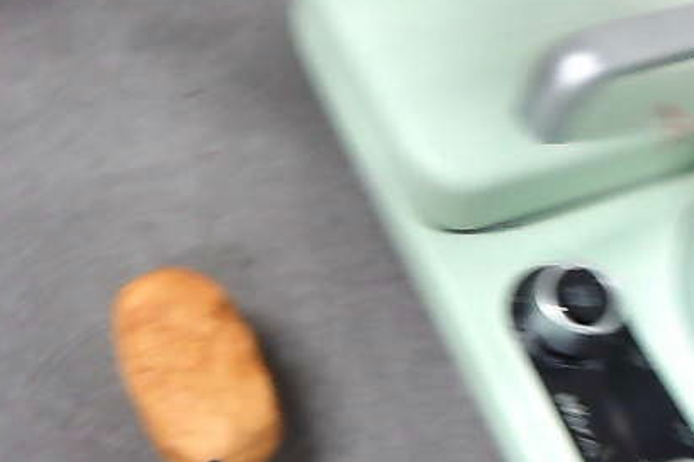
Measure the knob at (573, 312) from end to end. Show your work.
Physical span ~ 3.5 cm
Edges: (527, 309), (618, 315)
Span in pixels = sqrt((618 - 527)**2 + (315 - 309)**2) = 91 px
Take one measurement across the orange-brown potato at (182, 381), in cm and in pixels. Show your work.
Physical span ~ 5.0 cm
Edges: (133, 401), (258, 351)
Span in pixels = sqrt((258 - 133)**2 + (401 - 351)**2) = 135 px
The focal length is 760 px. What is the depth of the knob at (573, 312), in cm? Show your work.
Depth = focal length * physical span / span in pixels = 760 * 3.5 / 91 = 29.2 cm
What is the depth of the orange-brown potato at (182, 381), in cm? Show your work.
Depth = focal length * physical span / span in pixels = 760 * 5.0 / 135 = 28.1 cm
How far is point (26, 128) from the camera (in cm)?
39.0
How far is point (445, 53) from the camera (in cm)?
33.3
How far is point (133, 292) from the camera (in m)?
0.310
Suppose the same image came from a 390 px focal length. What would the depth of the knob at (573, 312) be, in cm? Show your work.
Depth = focal length * physical span / span in pixels = 390 * 3.5 / 91 = 15.0 cm
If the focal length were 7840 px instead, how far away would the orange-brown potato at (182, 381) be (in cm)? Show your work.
Depth = focal length * physical span / span in pixels = 7840 * 5.0 / 135 = 290.4 cm
